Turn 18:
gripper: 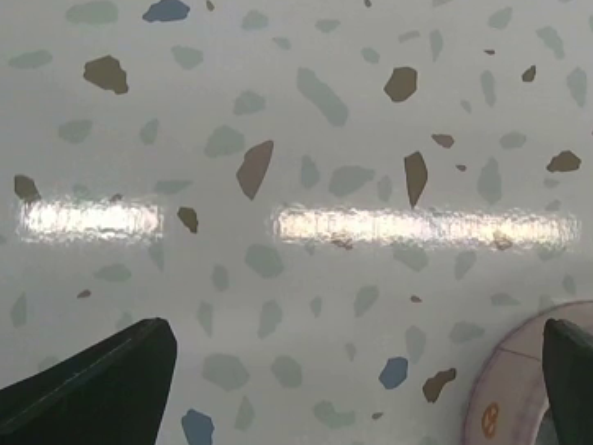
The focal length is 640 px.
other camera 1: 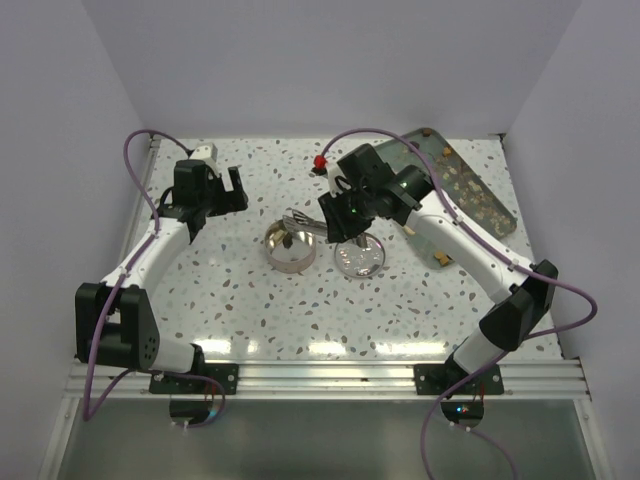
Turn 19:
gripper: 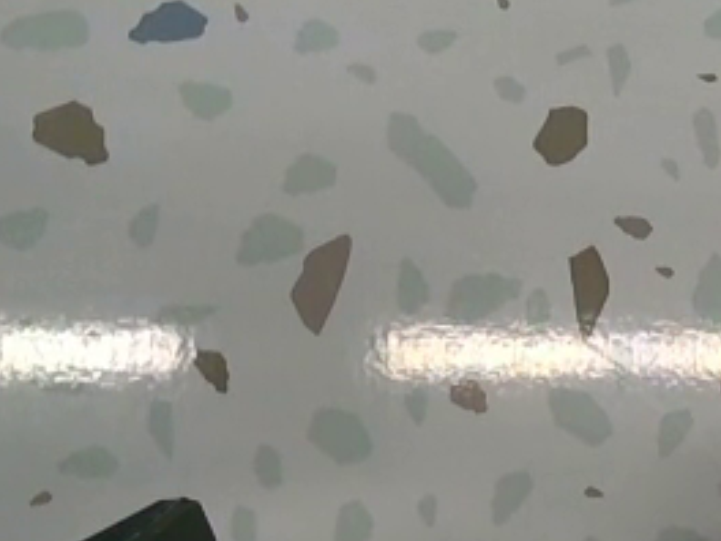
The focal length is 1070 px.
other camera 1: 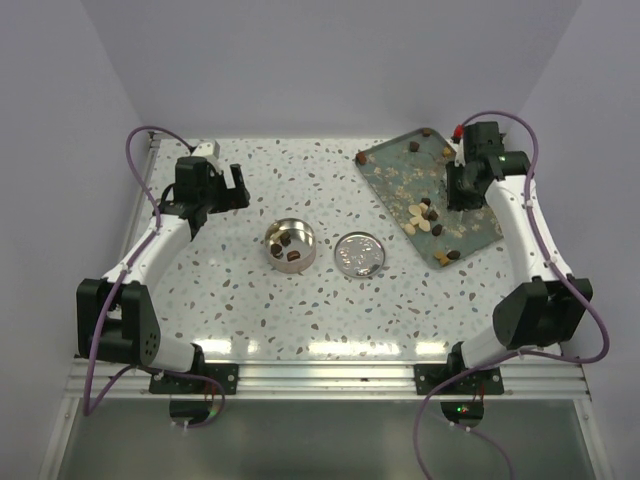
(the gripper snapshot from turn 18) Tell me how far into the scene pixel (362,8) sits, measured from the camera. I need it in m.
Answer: About 0.300m
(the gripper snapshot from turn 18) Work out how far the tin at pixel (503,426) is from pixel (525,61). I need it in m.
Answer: About 0.176m
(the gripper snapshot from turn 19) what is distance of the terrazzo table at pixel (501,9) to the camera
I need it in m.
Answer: About 0.307m
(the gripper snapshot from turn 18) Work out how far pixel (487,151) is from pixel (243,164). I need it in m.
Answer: About 0.116m
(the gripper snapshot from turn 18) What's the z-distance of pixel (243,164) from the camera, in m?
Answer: About 0.289m
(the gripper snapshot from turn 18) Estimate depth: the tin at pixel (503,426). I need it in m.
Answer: About 0.250m
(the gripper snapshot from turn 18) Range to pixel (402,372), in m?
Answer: About 0.289m
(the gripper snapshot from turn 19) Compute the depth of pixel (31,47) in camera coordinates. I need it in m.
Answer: About 0.299m
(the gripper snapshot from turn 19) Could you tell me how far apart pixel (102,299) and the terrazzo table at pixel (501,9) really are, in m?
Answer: About 0.134m
